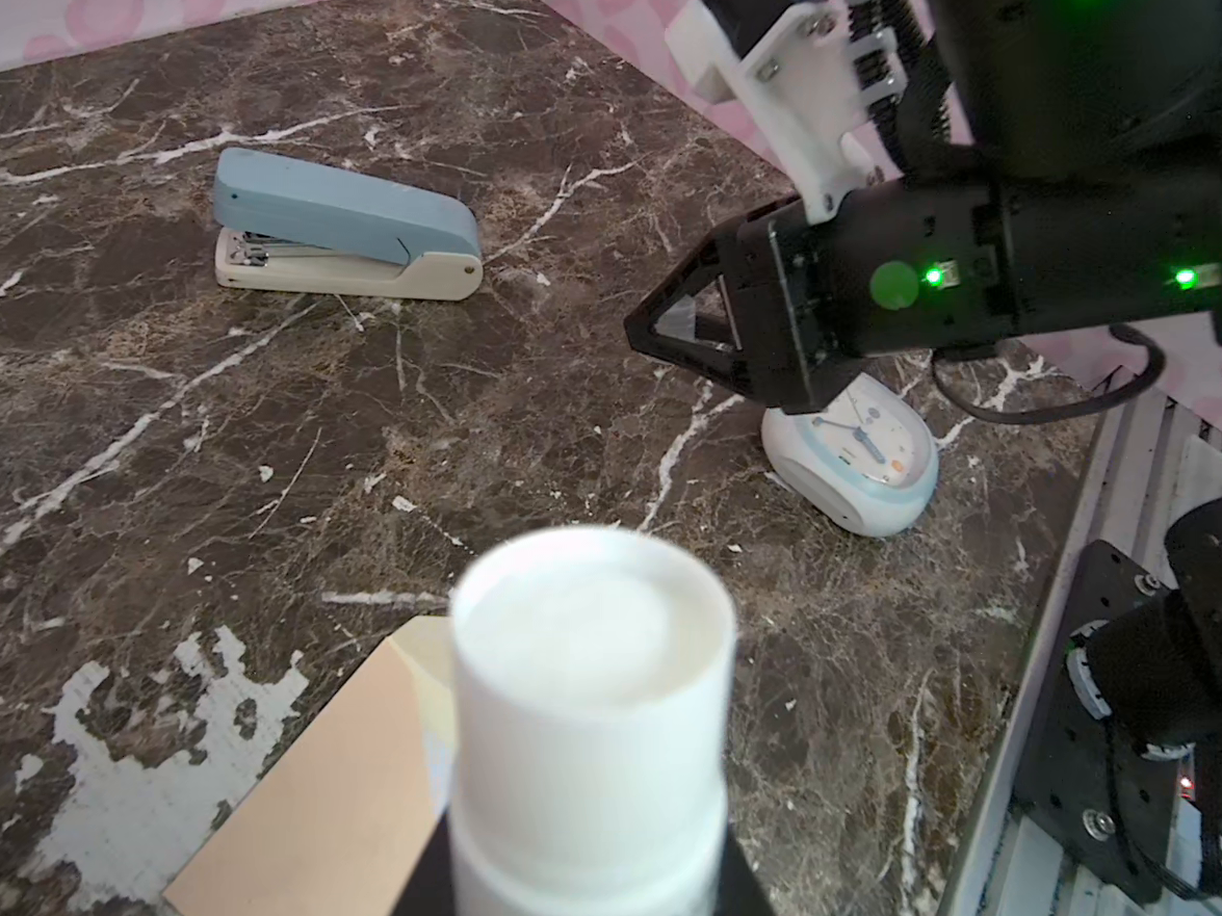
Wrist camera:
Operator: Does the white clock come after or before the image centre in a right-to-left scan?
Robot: Before
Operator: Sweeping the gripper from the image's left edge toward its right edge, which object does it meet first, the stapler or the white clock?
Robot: The stapler
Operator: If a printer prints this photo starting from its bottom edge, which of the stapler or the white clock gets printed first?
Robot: The white clock
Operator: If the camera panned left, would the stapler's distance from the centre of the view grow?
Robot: No
